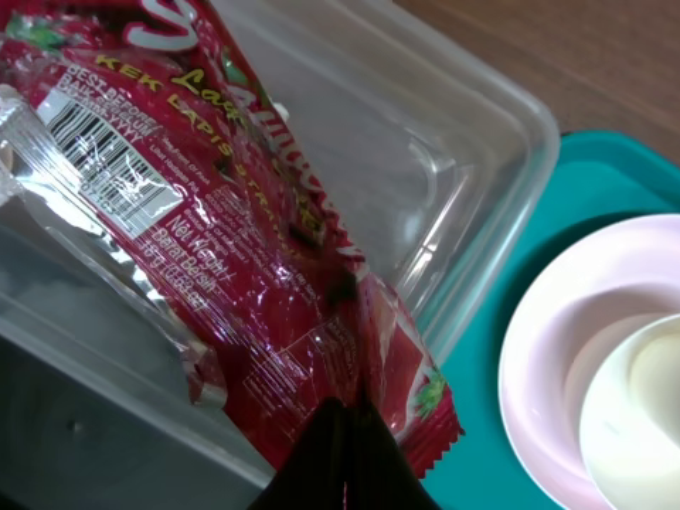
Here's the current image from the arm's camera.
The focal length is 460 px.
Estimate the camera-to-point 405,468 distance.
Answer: 6 cm
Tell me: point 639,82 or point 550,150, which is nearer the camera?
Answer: point 550,150
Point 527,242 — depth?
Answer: 27 cm
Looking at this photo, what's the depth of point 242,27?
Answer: 26 cm
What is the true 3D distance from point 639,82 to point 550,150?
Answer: 15 cm
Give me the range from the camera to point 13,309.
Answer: 20 cm
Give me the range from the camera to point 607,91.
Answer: 26 cm
